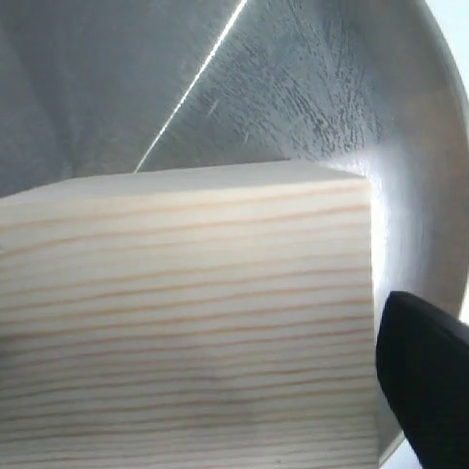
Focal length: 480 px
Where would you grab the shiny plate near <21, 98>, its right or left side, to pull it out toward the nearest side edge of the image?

left

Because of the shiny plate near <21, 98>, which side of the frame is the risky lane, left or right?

left

